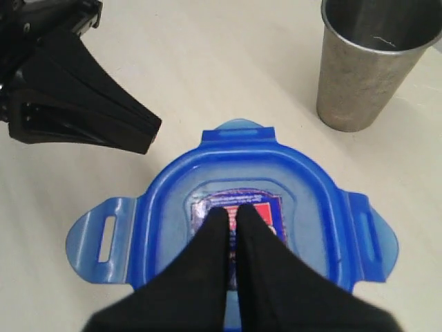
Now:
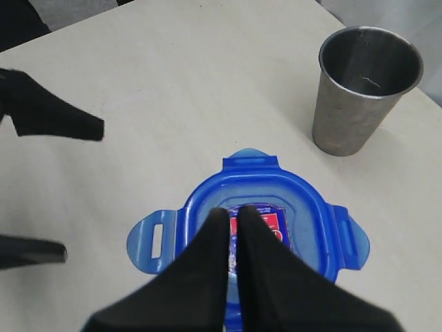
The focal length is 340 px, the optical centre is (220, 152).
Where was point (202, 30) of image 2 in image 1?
out of view
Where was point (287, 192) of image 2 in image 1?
[284, 174]
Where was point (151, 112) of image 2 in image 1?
[133, 91]
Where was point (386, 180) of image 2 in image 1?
[404, 156]
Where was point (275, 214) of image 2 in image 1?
[267, 204]
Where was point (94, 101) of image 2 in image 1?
hidden
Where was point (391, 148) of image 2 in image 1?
[409, 120]
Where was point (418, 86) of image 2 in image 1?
[439, 47]
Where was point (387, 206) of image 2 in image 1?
[406, 187]
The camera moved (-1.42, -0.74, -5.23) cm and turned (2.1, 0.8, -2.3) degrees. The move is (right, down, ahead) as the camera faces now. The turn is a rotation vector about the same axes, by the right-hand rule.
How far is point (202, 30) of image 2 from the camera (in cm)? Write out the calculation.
In image 1: out of view, so can't triangulate
Estimated depth ≈ 54.9 cm
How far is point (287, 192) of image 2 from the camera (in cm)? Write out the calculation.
In image 1: (284, 174)
Lens distortion: small
Without the rotation = (284, 174) rotated by (-2.1, -0.8, 2.3) degrees = (278, 189)
Disparity in x = 278 − 287 = -9 px, too small to triangulate
Estimated depth ≈ 19.4 cm
